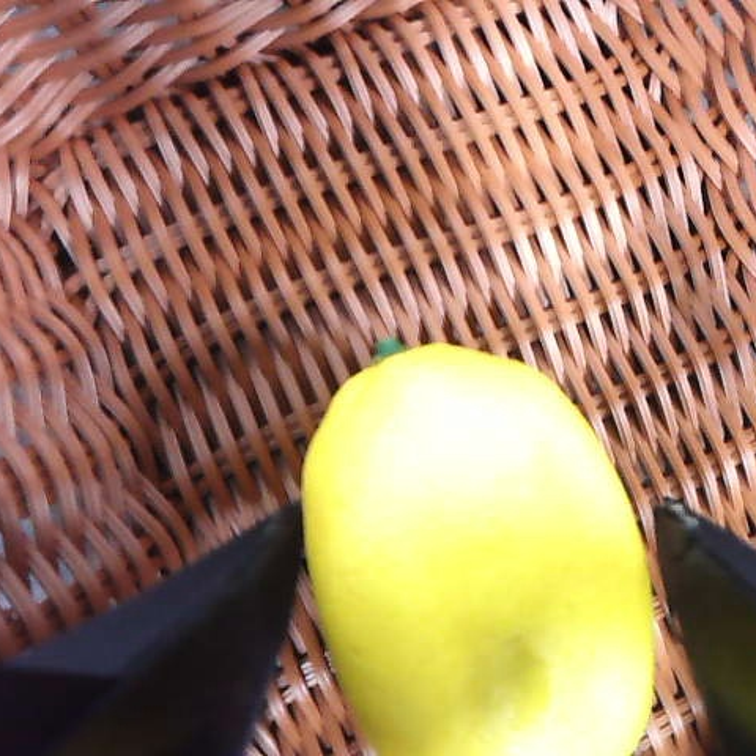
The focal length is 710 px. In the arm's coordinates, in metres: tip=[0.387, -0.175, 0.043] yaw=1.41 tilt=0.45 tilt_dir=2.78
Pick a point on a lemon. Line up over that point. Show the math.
Lemon: at (479, 552)
Where the gripper would land: (480, 523)
Gap right in the picture ≈ -0.003 m
Gap up in the picture ≈ 0.000 m
Picture right, in the arm's axes = (cos(yaw), sin(yaw)) = (cos(1.41), sin(1.41)) = (0.160, 0.987)
Picture up, in the arm's axes = (-sin(yaw), cos(yaw)) = (-0.987, 0.160)
Move = gap right · picture right + gap up · picture up = -0.003 · (0.160, 0.987) + 0.000 · (-0.987, 0.160) = (0.000, -0.003) m
Goal = tip + move = (0.387, -0.175) + (0.000, -0.003) = (0.387, -0.178) m
Distance to move = √(0.000² + (-0.003)²) = 0.003 m
Lined up before the move (within 0.02 m)? 0.003 < 0.02, so yes
